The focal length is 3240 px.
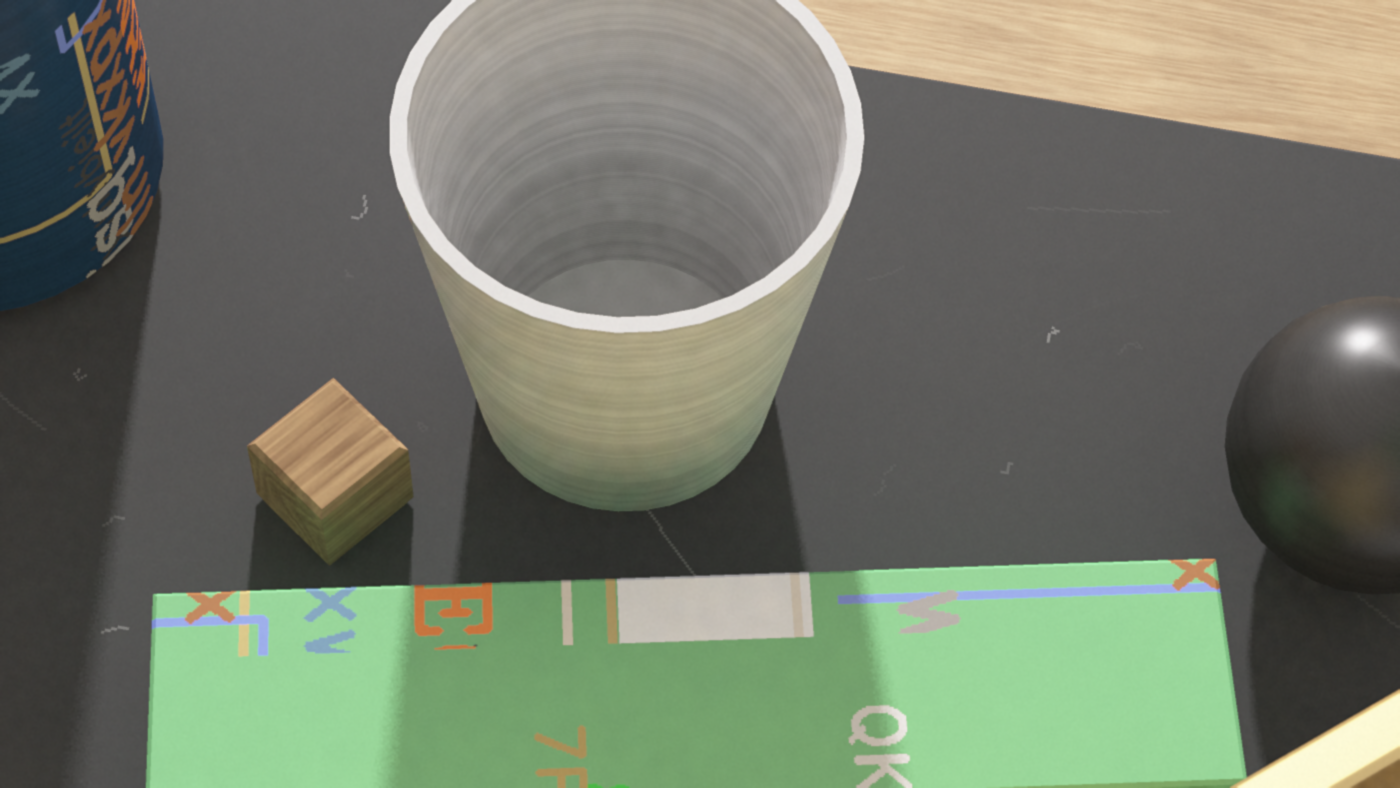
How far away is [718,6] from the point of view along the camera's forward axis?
59.8cm

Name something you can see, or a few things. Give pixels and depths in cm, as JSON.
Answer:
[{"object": "cup", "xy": [625, 221], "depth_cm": 65.2}]

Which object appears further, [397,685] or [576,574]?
[576,574]

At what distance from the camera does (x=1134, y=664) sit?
0.585 meters

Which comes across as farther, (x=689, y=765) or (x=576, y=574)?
(x=576, y=574)

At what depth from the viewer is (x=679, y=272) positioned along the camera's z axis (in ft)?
2.166

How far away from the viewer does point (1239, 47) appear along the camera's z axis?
1693 millimetres

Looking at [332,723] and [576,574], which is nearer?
[332,723]

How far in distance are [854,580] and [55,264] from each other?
175mm

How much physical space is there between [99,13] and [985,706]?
20.7 cm

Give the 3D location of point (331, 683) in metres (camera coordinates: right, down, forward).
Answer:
(-0.066, 0.052, 0.579)

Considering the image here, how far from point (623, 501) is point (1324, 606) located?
13.8 centimetres

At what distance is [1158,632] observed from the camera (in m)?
0.588

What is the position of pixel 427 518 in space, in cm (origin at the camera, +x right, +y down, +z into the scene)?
(-5.3, 2.4, 63.6)

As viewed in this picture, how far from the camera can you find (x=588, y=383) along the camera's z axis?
576 millimetres

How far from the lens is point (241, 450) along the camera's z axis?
2.107ft

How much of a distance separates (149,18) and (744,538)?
0.578ft

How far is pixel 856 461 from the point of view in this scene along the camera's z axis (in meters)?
0.644
